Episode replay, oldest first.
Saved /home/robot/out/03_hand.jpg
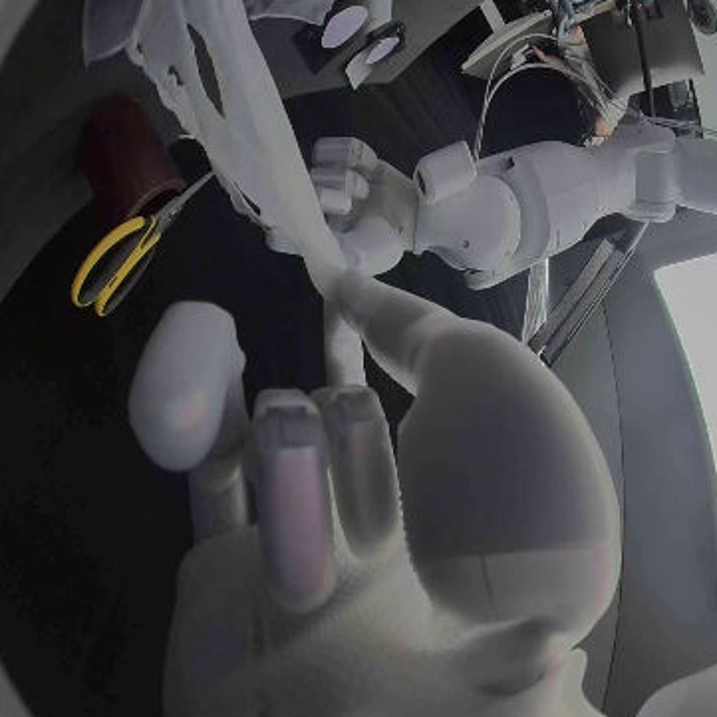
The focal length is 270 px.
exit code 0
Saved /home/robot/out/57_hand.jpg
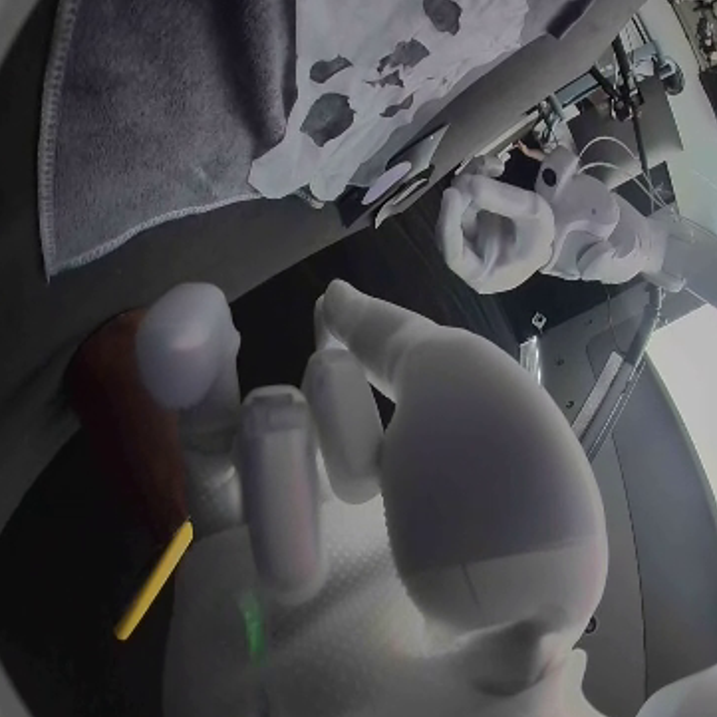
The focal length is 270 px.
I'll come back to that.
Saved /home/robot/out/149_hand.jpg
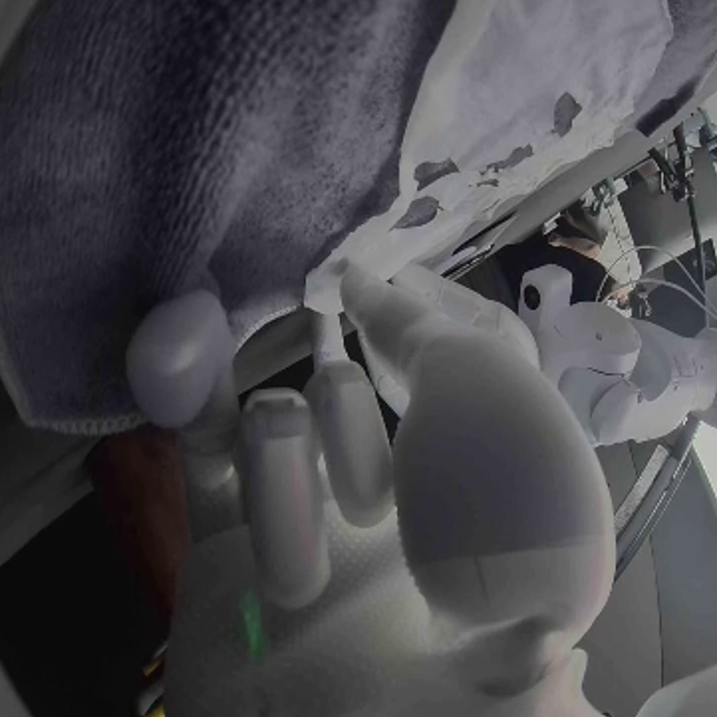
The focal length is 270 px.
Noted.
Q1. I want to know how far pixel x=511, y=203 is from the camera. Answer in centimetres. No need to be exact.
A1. Roughly 21 centimetres.

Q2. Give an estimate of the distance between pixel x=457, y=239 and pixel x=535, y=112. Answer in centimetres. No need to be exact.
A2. Roughly 16 centimetres.

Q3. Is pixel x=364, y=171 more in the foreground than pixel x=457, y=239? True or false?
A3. True.

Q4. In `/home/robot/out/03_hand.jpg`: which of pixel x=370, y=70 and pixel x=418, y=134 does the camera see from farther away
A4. Pixel x=418, y=134.

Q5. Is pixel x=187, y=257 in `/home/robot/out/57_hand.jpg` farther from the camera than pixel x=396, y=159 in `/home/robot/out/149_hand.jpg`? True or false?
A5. True.

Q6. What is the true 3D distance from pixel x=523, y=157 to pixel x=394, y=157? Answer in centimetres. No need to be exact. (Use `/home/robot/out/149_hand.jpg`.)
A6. Roughly 10 centimetres.

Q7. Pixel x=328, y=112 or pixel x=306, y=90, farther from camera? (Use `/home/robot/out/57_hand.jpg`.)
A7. Pixel x=328, y=112.

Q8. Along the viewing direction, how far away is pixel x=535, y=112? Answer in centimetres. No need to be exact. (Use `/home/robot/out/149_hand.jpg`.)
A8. Roughly 8 centimetres.

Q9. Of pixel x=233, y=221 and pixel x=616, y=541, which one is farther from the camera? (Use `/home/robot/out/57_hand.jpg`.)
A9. Pixel x=616, y=541.

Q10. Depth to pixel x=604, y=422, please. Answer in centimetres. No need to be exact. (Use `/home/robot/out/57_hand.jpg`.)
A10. Roughly 54 centimetres.

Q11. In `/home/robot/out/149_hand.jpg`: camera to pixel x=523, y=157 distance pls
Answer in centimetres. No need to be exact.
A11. Roughly 12 centimetres.

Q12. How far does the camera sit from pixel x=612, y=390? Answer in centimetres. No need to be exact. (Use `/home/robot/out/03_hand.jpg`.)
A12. Roughly 115 centimetres.

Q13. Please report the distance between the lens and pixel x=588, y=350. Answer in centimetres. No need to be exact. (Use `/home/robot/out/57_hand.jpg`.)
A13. Roughly 167 centimetres.

